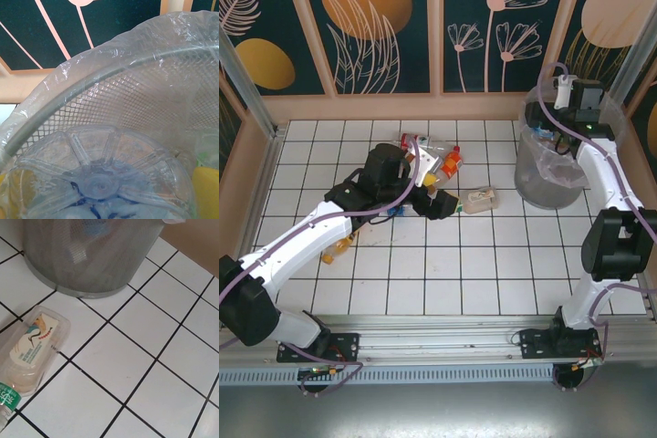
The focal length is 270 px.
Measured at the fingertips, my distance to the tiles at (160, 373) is 339 millimetres.
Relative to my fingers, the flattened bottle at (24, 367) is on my left.
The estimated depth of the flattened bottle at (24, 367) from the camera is 302 millimetres.
